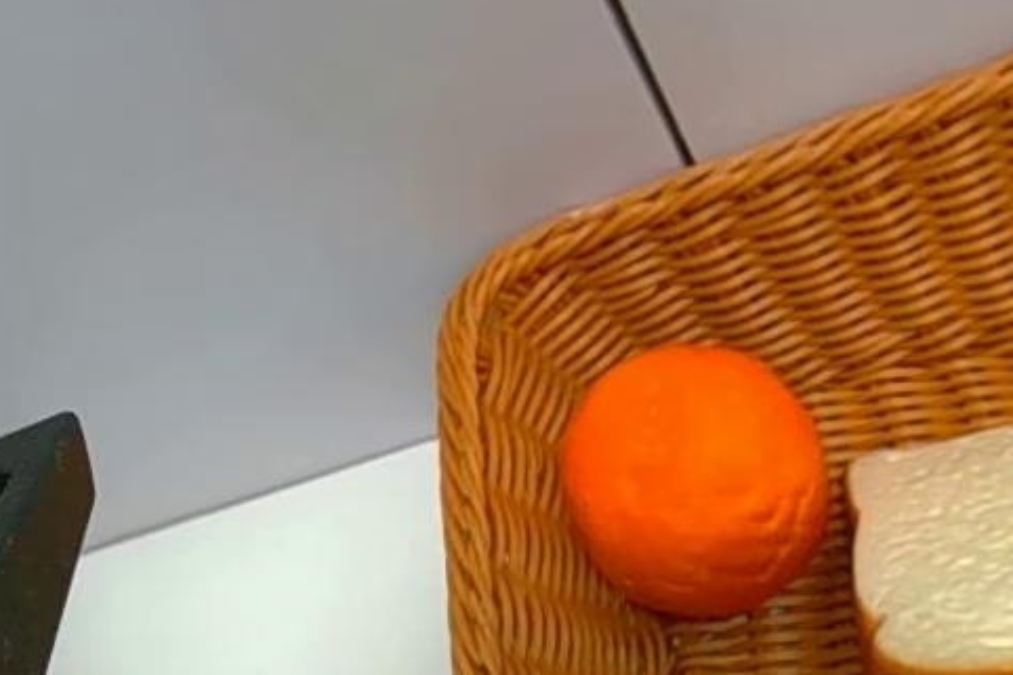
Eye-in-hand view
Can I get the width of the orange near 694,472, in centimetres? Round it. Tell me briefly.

7 cm wide.

